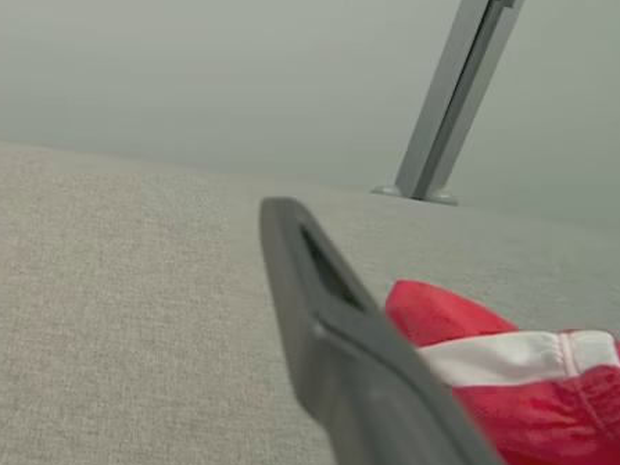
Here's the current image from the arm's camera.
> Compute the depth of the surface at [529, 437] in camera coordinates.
257 millimeters
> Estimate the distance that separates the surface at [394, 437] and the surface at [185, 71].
711 millimeters
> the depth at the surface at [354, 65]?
773 millimeters
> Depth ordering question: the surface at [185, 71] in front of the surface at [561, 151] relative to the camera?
Yes
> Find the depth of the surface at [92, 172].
464 millimeters
